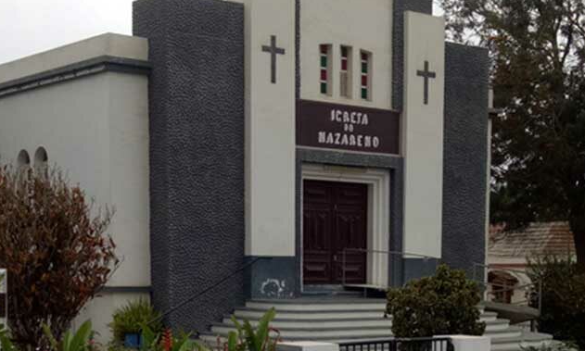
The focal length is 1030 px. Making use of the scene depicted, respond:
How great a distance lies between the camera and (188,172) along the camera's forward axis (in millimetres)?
17438

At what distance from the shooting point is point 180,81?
56.8ft

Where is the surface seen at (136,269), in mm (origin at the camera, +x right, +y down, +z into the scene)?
(-2617, 1572, 17487)

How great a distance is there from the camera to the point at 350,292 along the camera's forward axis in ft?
64.4

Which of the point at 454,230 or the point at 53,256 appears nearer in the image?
the point at 53,256

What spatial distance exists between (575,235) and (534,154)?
3032mm

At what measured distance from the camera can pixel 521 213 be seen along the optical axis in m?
26.7

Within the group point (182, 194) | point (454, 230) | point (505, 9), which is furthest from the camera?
point (505, 9)

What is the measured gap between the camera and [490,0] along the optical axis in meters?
27.5

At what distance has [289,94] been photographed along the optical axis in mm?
18438

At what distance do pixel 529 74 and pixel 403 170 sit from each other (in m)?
6.53

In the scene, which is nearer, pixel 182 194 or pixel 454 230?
pixel 182 194

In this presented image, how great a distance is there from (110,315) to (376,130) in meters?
6.11

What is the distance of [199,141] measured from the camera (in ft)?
57.6

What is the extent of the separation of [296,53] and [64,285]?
6557 millimetres

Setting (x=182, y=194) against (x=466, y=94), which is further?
(x=466, y=94)

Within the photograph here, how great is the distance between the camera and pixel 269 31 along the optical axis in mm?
18206

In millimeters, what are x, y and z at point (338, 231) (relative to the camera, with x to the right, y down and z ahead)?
(887, 1063, 19766)

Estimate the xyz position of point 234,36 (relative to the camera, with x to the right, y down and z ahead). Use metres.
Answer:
(-1.02, -2.43, 17.99)

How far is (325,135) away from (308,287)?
111 inches

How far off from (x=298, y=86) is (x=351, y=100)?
1203 mm

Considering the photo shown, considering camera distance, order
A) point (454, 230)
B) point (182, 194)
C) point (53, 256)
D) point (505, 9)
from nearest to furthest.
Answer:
1. point (53, 256)
2. point (182, 194)
3. point (454, 230)
4. point (505, 9)

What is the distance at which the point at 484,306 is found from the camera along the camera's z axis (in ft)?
65.7
